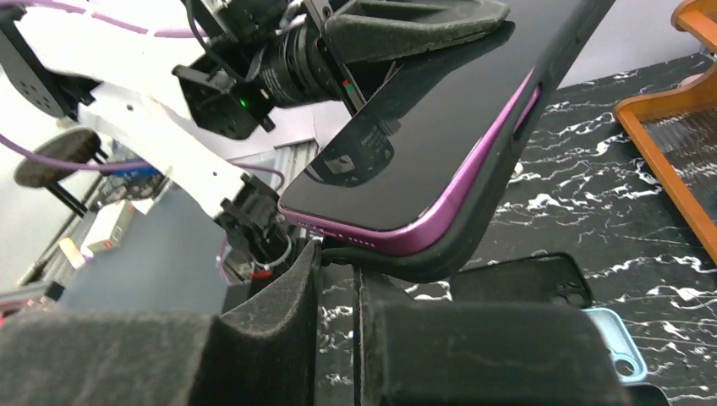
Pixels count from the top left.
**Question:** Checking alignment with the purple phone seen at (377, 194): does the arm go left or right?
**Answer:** right

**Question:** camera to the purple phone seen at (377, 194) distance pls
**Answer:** 10.1 cm

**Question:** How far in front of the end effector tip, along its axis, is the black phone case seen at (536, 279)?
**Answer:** 13.0 cm

